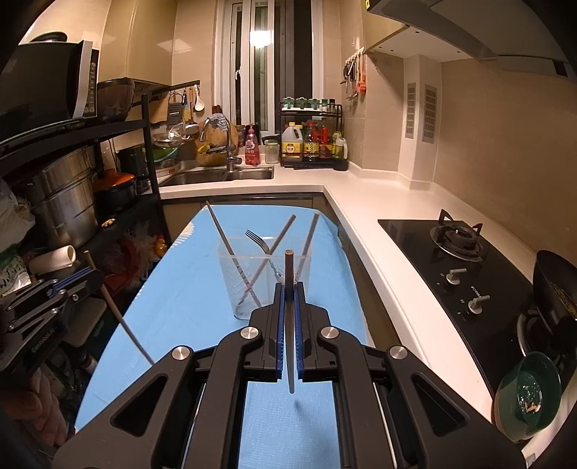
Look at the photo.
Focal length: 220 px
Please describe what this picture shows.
The picture shows a kitchen in which a black gripper holds a wooden chopstick over a table with a blue cover, where a clear container holds more chopsticks and a fork.
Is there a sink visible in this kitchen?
Yes, there is.
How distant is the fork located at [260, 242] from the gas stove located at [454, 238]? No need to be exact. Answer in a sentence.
From the gas stove located at [454, 238] to the fork located at [260, 242] it is 0.54 metres.
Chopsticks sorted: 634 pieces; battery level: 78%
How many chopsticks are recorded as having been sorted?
634 pieces
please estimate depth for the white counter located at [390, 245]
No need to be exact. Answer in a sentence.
By my estimate, the white counter located at [390, 245] is 0.54 metres from the camera.
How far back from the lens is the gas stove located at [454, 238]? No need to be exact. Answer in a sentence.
Looking through the camera, the gas stove located at [454, 238] is about 0.50 metres away.
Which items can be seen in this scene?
A gripper, chopsticks, a fork, a clear container, a blue table cover, a gas stove, a sink, bottles and shelves of cookware are in view.
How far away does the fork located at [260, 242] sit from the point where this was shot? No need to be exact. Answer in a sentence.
The fork located at [260, 242] sits 0.37 metres from the camera.
